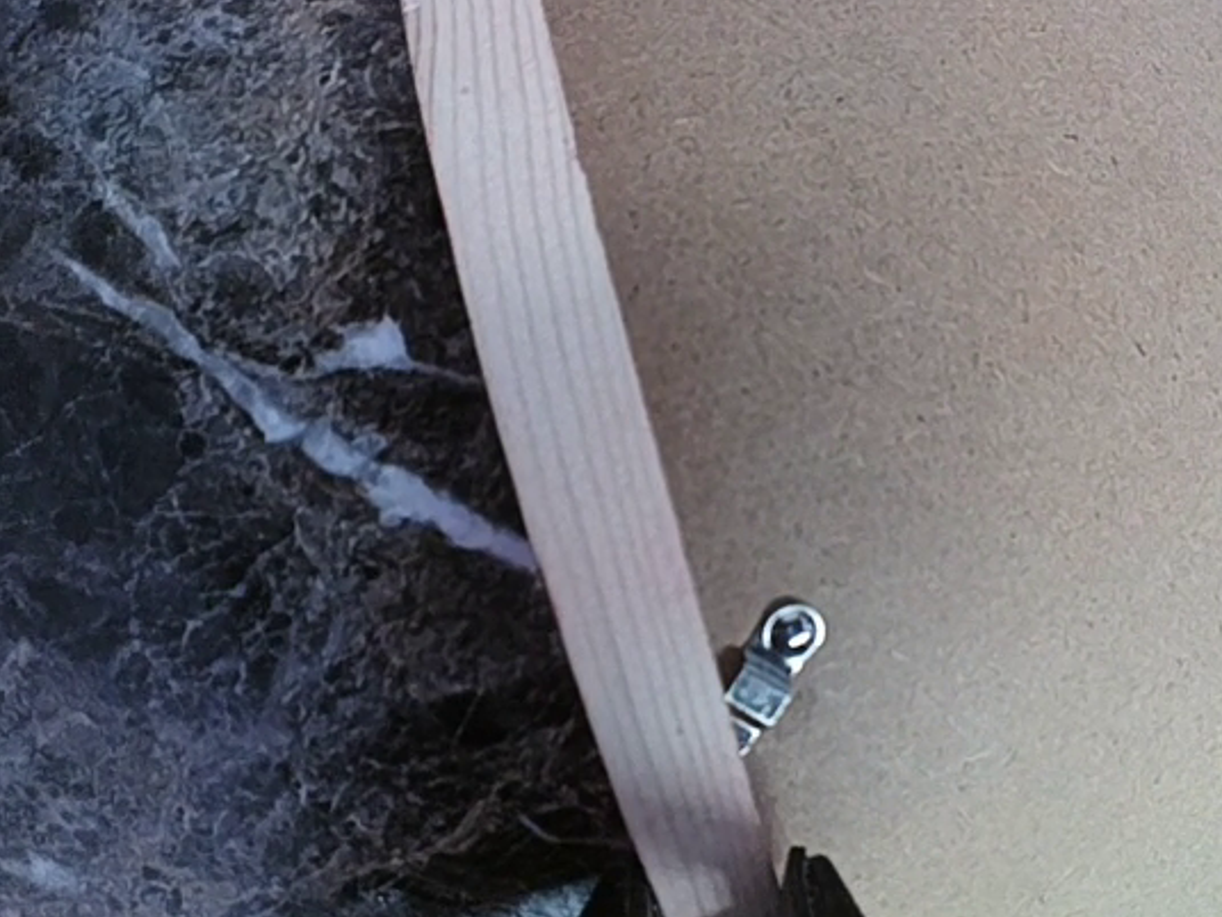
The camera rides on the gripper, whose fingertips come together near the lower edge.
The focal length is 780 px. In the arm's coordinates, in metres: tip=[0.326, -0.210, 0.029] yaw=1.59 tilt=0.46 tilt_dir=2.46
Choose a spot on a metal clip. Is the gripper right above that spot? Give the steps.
Metal clip: pixel (789, 635)
Going straight down, the gripper lands at: (694, 851)
Error right in the image ≈ 0.014 m
Error up in the image ≈ 0.032 m
Image right, in the arm's axes = (cos(yaw), sin(yaw)) = (cos(1.59), sin(1.59)) = (-0.019, 1.000)
Image up, in the arm's axes = (-sin(yaw), cos(yaw)) = (-1.000, -0.019)
Move = error right × image right + error up × image up = 0.014 × (-0.019, 1.000) + 0.032 × (-1.000, -0.019) = (-0.032, 0.013) m
Target = tip + move = (0.326, -0.210) + (-0.032, 0.013) = (0.294, -0.197) m
Length of the move = √((-0.032)² + 0.013²) = 0.035 m
Lined up (within 0.02 m)? 0.035 ≥ 0.02, so no
